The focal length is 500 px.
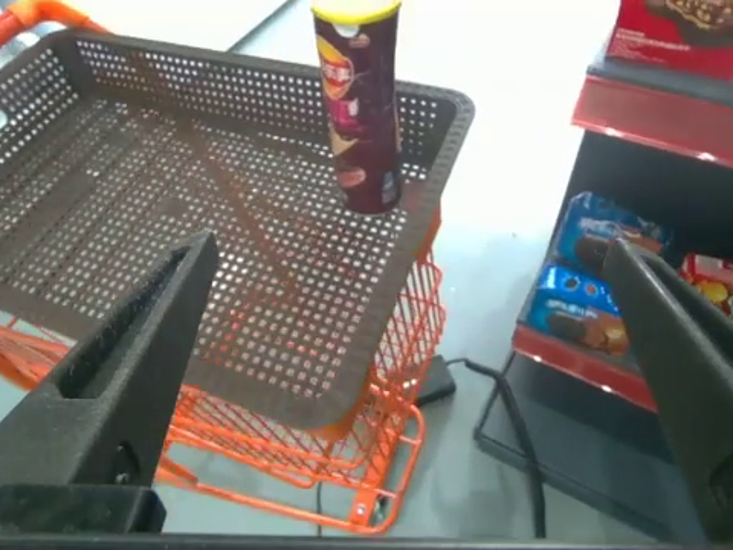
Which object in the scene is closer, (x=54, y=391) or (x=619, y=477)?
(x=54, y=391)

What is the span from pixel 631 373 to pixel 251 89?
0.590 meters

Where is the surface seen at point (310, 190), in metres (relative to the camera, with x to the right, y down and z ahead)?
(-0.056, -0.086, 0.511)

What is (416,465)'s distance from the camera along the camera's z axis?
100.4cm

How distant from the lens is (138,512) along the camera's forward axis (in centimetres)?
6.4

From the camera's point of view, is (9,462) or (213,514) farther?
(213,514)

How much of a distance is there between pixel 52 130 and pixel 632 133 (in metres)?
0.620

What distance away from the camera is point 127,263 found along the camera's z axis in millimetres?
470

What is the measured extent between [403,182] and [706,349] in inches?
17.14

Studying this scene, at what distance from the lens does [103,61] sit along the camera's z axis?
59.5 centimetres

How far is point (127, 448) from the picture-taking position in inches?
3.27

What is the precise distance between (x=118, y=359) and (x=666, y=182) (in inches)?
29.17

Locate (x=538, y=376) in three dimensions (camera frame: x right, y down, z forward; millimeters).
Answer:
(352, 208, 1022)

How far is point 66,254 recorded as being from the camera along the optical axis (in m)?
0.484

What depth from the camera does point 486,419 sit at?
97.9 centimetres

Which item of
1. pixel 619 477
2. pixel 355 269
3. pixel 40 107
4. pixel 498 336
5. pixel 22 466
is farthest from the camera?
pixel 498 336

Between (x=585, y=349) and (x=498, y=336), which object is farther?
(x=498, y=336)

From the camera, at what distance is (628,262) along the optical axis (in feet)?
0.381

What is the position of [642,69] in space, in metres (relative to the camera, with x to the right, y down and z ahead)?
(0.217, -0.161, 0.393)

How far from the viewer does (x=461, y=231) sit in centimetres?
139.1

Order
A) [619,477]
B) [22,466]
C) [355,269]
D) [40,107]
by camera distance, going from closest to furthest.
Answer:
[22,466]
[355,269]
[40,107]
[619,477]

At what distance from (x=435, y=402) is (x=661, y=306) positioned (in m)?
1.017

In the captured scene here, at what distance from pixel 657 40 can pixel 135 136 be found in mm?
529
